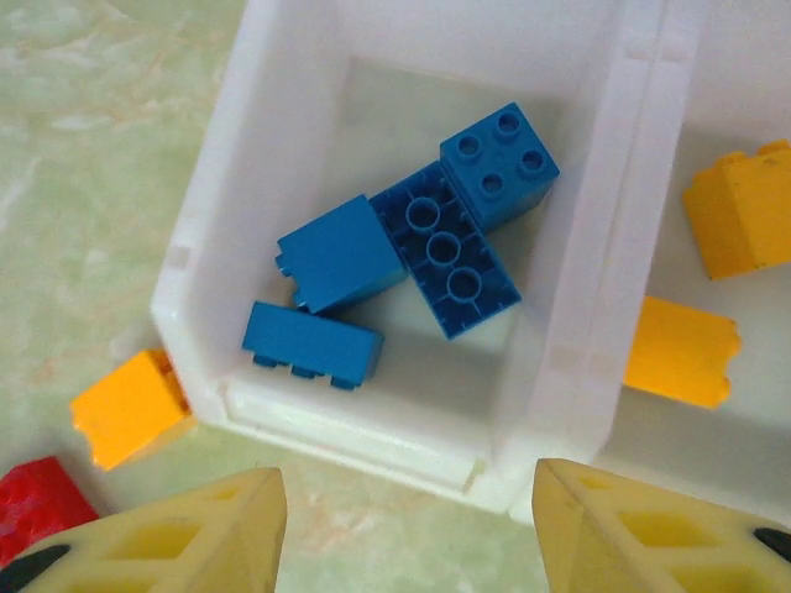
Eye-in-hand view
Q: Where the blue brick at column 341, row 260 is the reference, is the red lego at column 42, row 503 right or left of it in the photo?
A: Left.
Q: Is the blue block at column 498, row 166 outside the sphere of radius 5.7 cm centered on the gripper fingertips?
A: Yes.
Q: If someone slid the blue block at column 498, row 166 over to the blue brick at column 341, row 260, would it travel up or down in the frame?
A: Down.
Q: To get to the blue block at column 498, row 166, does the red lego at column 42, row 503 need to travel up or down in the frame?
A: Up.
